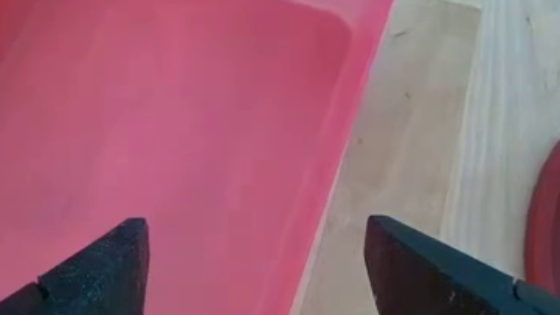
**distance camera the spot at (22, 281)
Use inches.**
approx. 8.1 inches

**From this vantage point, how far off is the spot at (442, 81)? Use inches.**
approx. 10.1 inches

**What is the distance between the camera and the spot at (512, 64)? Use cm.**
approx. 26.4 centimetres

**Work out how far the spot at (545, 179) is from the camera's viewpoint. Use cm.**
approx. 23.6 centimetres

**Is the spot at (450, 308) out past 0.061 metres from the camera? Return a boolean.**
true

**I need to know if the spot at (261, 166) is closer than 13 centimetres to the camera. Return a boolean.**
false

